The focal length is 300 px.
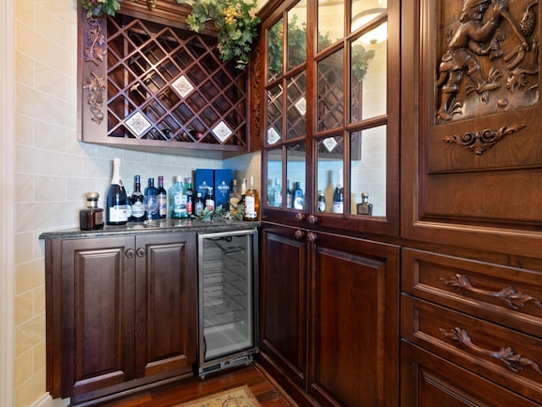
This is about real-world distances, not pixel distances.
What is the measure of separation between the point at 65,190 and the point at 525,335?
2066 mm

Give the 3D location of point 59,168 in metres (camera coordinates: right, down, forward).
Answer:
(-1.15, -0.19, 1.65)

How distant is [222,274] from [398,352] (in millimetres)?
1361

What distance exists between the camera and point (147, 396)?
1.70 m

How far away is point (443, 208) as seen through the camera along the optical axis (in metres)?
0.89

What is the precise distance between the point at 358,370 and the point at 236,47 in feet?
6.65

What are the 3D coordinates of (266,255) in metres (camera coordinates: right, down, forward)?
(-0.03, 0.34, 1.92)

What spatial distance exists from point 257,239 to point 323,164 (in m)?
0.77

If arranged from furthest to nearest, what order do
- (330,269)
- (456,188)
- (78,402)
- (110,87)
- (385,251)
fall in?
(110,87) > (78,402) > (330,269) > (385,251) > (456,188)

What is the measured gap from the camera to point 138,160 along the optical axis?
220cm

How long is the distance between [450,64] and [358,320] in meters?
0.96

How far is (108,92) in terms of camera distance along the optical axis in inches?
74.7

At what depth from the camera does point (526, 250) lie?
0.70 meters

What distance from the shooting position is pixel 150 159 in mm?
2262

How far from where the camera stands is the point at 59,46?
5.34ft

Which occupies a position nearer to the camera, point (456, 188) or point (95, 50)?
point (456, 188)

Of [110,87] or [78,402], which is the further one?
[110,87]

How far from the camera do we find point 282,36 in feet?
5.89

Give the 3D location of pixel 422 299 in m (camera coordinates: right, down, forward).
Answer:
(0.49, 0.31, 0.95)

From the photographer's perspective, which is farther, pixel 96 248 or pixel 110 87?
pixel 110 87

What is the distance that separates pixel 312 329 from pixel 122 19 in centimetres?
214

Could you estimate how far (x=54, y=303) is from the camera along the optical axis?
150 cm

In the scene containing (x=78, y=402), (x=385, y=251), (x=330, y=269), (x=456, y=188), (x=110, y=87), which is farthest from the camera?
(x=110, y=87)
